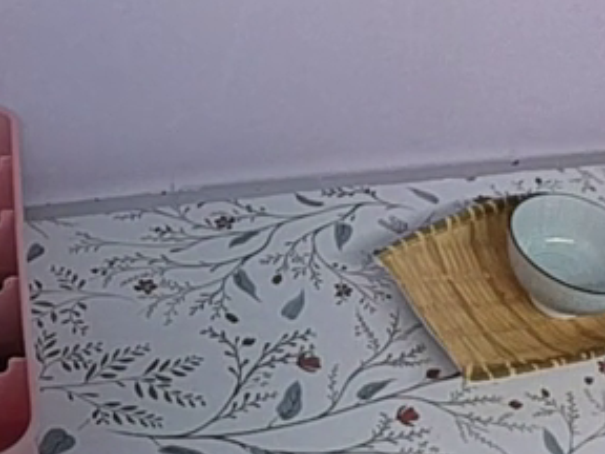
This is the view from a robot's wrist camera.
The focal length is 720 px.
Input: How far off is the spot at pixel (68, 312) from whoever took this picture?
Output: Looks like 46.8 cm.
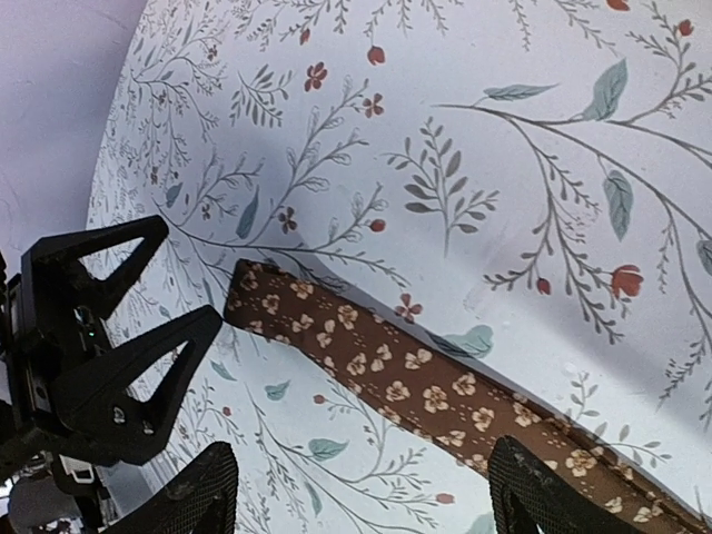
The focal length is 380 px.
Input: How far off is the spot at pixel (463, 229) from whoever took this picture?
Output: Looks like 14.2 cm.
